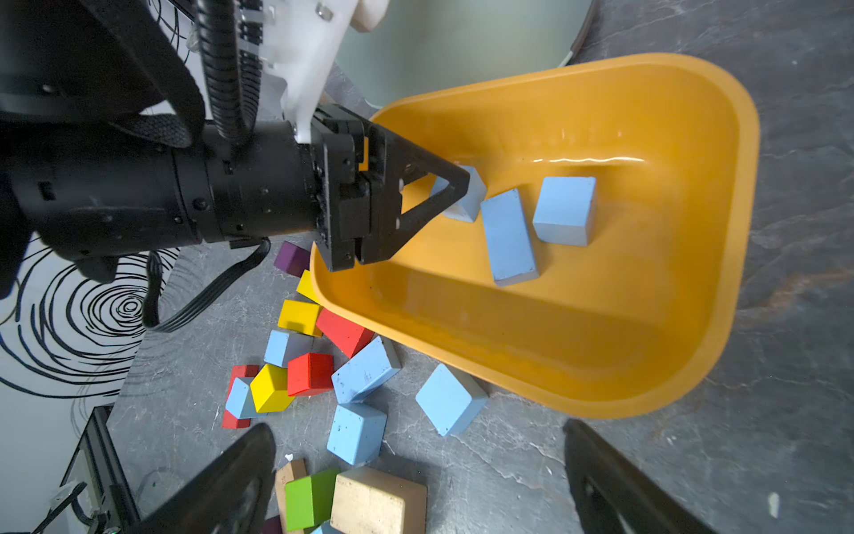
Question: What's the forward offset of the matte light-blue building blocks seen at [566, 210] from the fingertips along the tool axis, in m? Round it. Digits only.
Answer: 0.11

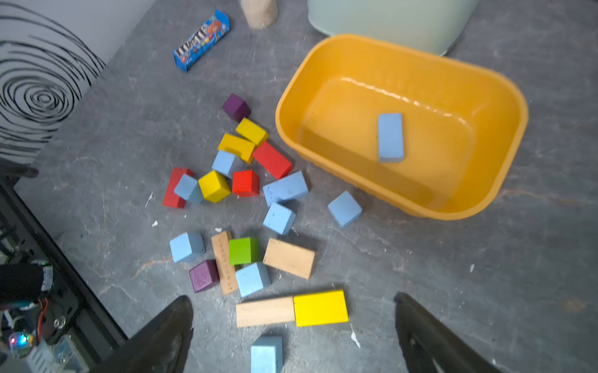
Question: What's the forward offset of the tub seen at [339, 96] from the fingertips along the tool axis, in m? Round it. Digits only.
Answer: 0.28

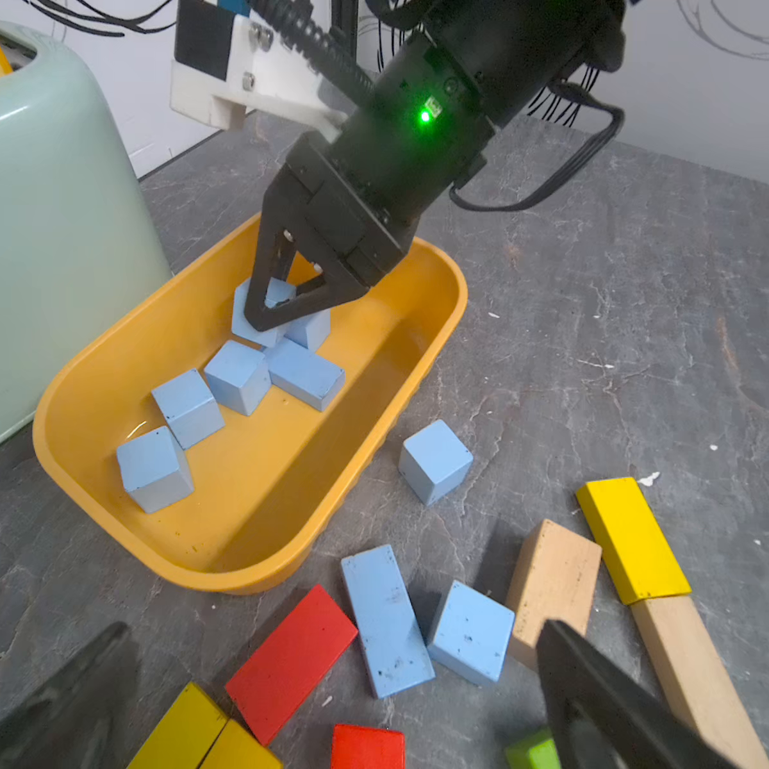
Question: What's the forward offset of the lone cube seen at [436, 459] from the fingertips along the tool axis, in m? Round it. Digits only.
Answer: 0.14

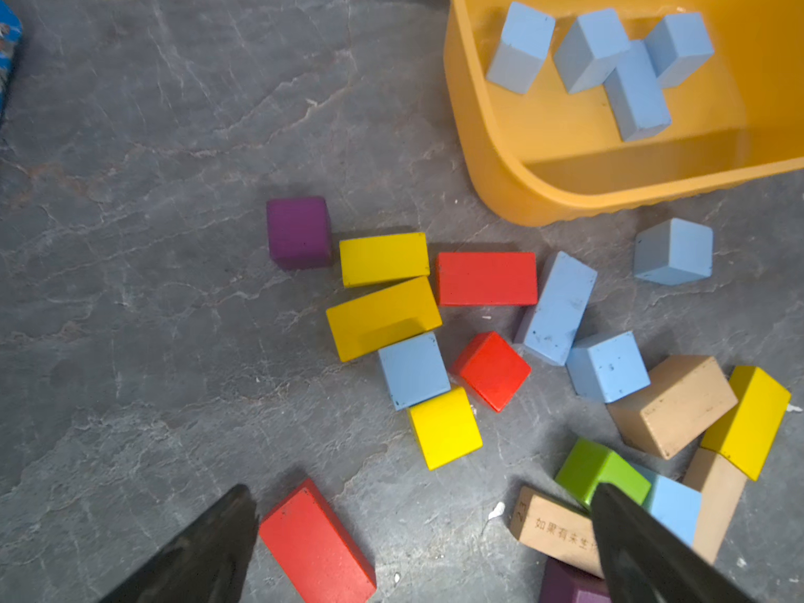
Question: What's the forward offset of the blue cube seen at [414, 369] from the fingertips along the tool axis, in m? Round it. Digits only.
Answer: 0.08

